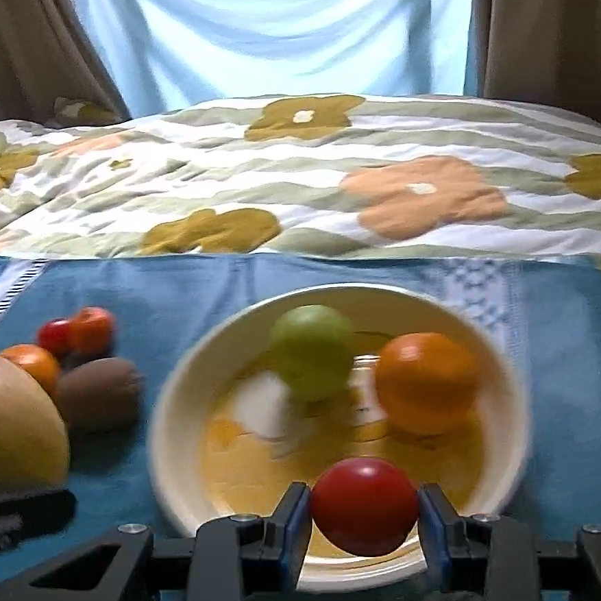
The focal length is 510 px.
Input: Suppose a lens blur is added that grows stronger with distance from the camera. Which of the small red tomato at pixel (362, 501) or the green apple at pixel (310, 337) would be more blurred? Answer in JSON.
Output: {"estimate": "the green apple"}
Input: Trimming the image upward from its lower edge, which of the green apple or the small red tomato at pixel (362, 501) is the last to be trimmed off? Answer in JSON.
Output: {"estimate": "the green apple"}
Input: For a close-range photo scan at the same distance, which of the green apple or the small red tomato at pixel (362, 501) would take fewer shots to cover completely? Answer in JSON.
Output: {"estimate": "the small red tomato"}
Input: Suppose the green apple and the small red tomato at pixel (362, 501) were shifted, keeping their distances from the camera, so it looked straight through both. Which would be at the back, the green apple or the small red tomato at pixel (362, 501)? Answer in JSON.
Output: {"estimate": "the green apple"}
Input: Would recording the width of the green apple in place of the width of the small red tomato at pixel (362, 501) overestimate or underestimate the true width of the small red tomato at pixel (362, 501)? Answer in JSON.
Output: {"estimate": "overestimate"}
